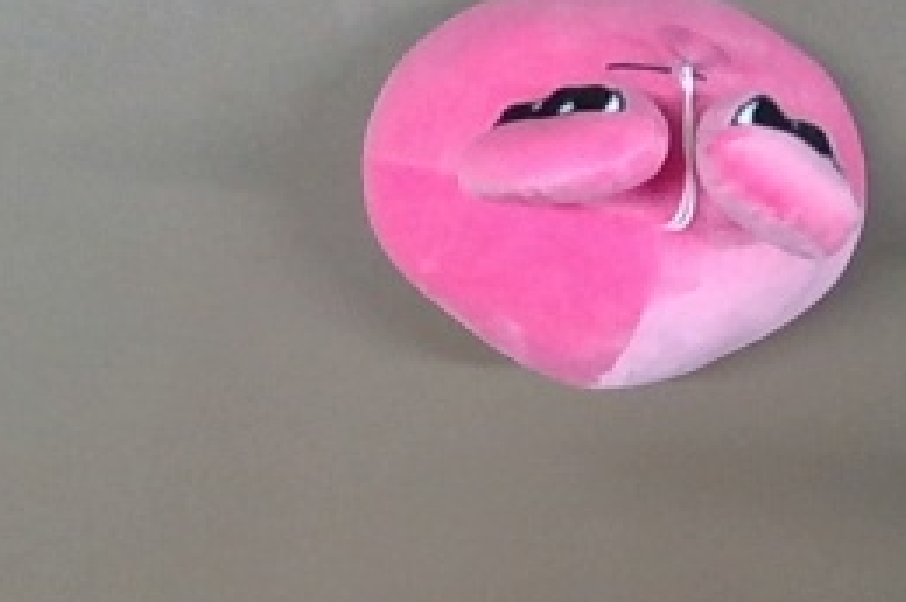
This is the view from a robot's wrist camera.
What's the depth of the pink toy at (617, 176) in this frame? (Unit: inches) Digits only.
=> 15.3
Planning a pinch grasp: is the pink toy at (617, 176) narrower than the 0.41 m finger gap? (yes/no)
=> Yes
